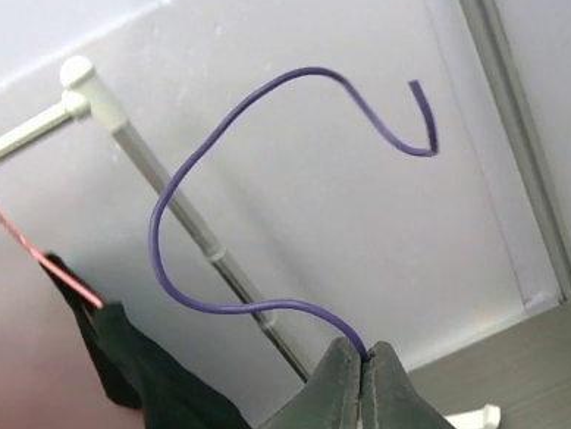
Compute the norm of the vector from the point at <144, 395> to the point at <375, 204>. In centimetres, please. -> Somewhere around 43.0 cm.
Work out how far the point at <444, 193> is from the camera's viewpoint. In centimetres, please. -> It's about 82.1 cm away.
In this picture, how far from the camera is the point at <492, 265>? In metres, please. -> The depth is 0.867 m.
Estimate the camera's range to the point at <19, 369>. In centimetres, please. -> Depth: 92.3 cm.
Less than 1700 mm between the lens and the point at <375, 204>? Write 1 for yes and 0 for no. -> 1
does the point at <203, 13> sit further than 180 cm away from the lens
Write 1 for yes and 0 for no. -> 0
